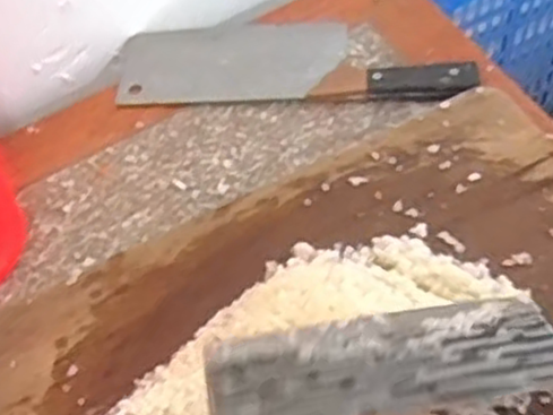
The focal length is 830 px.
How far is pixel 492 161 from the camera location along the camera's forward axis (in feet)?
1.965

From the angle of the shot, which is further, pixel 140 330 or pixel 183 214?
pixel 183 214

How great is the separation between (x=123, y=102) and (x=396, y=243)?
0.281 meters

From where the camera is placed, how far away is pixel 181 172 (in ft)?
2.164

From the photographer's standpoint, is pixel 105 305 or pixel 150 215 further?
pixel 150 215

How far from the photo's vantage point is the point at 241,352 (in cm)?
45.0

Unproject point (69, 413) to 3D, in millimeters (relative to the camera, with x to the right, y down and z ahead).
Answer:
(-129, 129, 523)

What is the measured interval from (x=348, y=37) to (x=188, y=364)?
1.110 feet

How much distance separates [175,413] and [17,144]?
30.4cm

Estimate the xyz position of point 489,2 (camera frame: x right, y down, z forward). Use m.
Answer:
(0.241, -0.232, 0.927)

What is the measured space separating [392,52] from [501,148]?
0.509 ft

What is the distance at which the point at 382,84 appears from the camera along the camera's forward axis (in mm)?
667

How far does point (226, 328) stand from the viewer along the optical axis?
0.524m

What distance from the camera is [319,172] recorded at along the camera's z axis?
60.6 cm

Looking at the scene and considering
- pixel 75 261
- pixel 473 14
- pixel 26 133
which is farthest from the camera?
pixel 473 14

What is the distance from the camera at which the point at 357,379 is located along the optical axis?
16.52 inches

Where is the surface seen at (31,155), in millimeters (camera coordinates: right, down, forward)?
(-200, -43, 685)

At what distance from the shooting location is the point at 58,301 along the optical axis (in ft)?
1.870

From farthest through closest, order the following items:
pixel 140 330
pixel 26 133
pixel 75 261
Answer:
pixel 26 133 → pixel 75 261 → pixel 140 330

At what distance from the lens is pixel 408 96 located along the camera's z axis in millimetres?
665

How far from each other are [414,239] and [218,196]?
0.544ft

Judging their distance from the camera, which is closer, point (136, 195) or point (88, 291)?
point (88, 291)

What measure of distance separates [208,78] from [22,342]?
0.908ft
